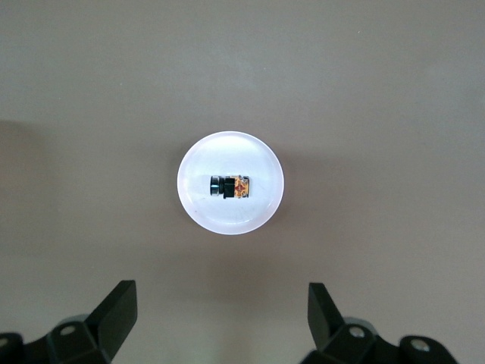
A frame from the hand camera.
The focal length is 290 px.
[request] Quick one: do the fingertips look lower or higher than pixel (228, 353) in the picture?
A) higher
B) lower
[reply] A
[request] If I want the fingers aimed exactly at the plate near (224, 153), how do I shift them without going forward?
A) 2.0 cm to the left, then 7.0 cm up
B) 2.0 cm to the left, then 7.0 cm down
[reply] A
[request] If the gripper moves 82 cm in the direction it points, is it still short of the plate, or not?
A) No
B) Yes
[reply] A
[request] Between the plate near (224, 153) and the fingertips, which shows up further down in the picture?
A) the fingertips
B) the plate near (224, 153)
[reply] A
